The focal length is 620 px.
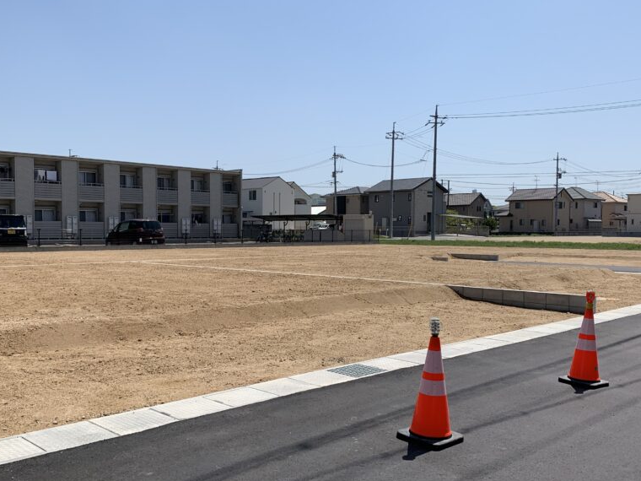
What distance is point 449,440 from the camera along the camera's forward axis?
476cm

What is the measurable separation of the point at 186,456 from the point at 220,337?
5.08 metres

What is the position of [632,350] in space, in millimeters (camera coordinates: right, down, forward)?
(4279, 1521, 8759)

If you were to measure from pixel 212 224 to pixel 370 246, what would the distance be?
20588 millimetres

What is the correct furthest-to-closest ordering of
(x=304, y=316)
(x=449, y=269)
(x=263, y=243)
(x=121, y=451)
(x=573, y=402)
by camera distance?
(x=263, y=243), (x=449, y=269), (x=304, y=316), (x=573, y=402), (x=121, y=451)

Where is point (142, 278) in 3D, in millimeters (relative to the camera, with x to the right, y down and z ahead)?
(-4689, 1016, 16269)

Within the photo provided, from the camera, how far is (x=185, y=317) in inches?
400

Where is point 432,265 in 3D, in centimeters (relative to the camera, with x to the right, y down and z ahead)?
(429, 97, 2427)

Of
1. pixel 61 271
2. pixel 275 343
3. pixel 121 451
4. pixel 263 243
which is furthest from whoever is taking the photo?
pixel 263 243

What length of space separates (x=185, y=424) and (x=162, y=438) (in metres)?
0.34

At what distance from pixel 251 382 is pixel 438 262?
20361mm

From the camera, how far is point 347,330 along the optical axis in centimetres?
1022

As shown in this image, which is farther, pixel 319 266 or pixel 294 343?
pixel 319 266

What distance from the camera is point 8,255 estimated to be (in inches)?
1085

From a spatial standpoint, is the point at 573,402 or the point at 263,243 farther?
the point at 263,243

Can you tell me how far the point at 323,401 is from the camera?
230 inches

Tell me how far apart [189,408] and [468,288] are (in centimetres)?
1054

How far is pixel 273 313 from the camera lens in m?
11.2

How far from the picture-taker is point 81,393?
6.15 meters

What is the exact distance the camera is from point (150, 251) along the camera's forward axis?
33043 mm

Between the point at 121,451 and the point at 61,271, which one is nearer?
the point at 121,451

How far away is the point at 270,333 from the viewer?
32.2ft

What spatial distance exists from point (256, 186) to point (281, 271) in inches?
2018
